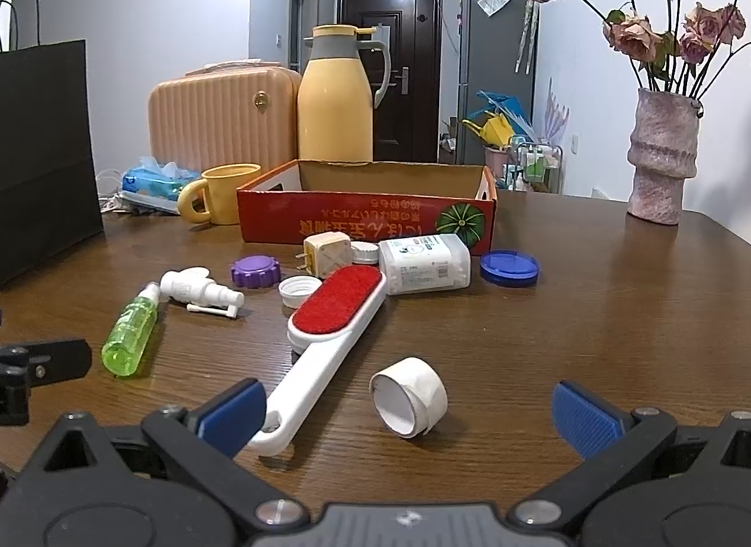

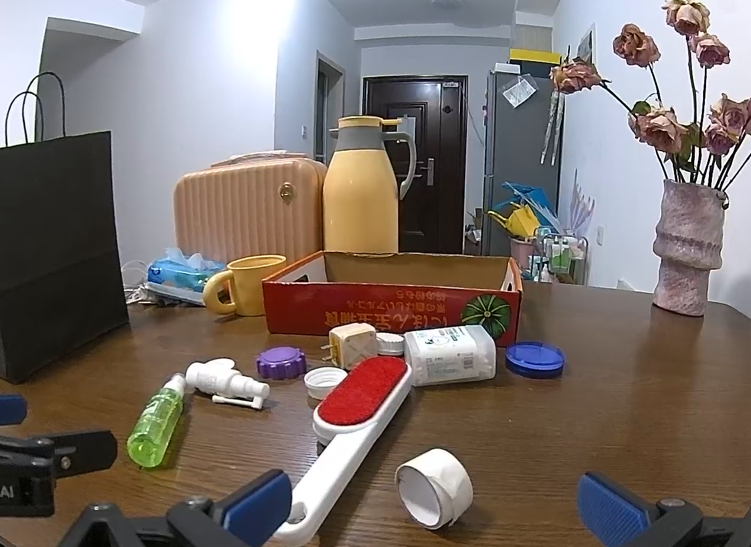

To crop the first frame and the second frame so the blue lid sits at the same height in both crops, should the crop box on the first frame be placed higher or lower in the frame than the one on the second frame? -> Higher
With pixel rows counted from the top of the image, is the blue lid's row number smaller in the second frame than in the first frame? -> No
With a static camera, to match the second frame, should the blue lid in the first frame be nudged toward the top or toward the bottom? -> Toward the bottom
